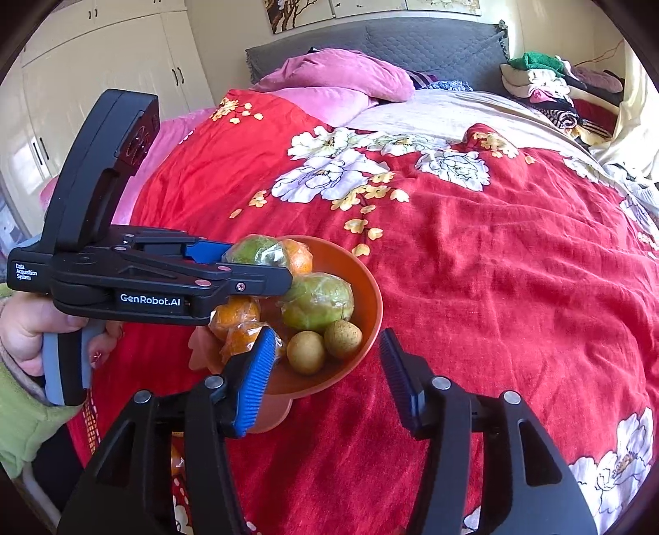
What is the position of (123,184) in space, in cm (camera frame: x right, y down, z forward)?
(-11.7, -5.1, 10.5)

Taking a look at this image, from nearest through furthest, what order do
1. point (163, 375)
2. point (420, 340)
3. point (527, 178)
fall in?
point (420, 340)
point (163, 375)
point (527, 178)

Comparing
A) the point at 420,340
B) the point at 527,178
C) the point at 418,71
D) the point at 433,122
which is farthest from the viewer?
the point at 418,71

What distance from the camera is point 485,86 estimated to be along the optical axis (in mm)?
1120

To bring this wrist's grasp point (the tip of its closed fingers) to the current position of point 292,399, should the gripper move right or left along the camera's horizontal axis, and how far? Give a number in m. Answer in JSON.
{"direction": "left", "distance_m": 0.019}

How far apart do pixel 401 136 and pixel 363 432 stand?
47.7cm

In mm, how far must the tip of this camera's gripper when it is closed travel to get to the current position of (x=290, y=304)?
42

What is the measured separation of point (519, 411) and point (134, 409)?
119 mm

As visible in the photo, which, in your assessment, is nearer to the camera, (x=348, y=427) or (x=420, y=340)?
(x=348, y=427)

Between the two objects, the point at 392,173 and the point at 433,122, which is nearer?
the point at 392,173

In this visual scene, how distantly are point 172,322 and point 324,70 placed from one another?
0.88 m

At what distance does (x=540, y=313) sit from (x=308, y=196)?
26.4cm

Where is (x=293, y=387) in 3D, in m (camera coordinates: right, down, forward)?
(-0.019, 0.066, 0.133)

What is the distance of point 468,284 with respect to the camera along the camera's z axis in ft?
0.51

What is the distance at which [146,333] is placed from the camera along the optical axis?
0.20 metres

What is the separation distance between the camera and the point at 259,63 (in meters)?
1.56

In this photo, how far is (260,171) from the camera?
399mm

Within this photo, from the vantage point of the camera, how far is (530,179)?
0.803ft

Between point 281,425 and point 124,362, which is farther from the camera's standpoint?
point 124,362

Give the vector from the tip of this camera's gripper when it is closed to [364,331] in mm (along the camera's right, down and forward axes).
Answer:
(22, -1, 17)

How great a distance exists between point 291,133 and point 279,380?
439mm

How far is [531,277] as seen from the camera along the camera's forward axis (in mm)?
138

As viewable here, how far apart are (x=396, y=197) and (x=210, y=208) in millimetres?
271

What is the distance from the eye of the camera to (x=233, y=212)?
307 mm

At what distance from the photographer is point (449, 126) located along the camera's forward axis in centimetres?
49.7

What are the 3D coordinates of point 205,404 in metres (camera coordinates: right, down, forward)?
(-0.036, 0.040, 0.062)

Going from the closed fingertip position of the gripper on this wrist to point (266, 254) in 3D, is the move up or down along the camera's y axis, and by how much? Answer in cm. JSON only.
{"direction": "up", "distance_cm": 4.7}
